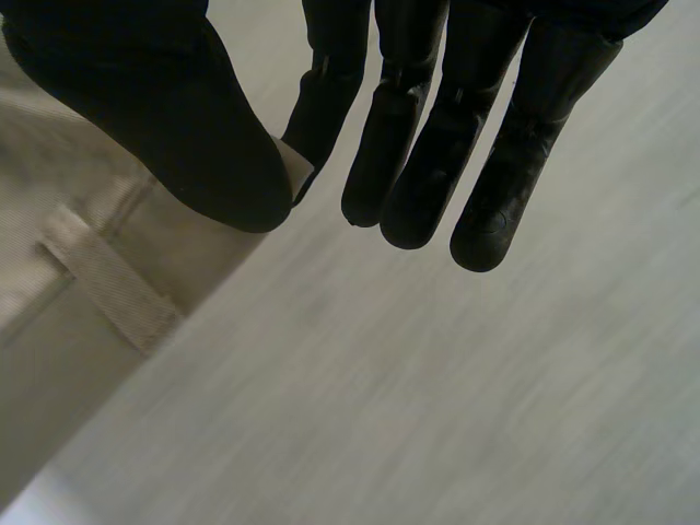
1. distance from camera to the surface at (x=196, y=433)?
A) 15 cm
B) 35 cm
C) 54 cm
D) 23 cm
C
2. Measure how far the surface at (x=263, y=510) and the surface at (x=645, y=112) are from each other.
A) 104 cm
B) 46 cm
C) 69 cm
C
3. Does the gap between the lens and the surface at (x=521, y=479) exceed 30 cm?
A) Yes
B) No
A
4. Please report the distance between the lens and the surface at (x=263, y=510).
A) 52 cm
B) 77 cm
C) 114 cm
A
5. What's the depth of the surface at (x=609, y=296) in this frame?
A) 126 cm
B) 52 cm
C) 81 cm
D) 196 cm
B
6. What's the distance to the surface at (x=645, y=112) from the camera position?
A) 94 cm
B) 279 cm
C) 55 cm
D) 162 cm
C
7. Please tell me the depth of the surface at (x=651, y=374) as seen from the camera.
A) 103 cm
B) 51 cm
B
